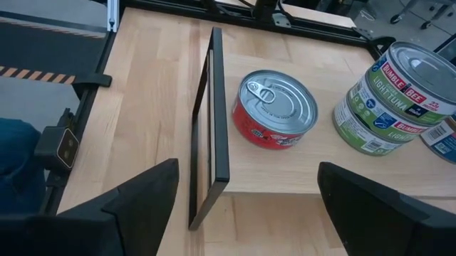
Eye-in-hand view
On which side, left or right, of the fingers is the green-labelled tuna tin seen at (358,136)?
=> Right
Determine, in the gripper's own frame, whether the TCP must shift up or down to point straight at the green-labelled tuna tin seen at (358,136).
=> Down
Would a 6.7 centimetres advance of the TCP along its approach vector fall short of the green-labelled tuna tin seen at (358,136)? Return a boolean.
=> True
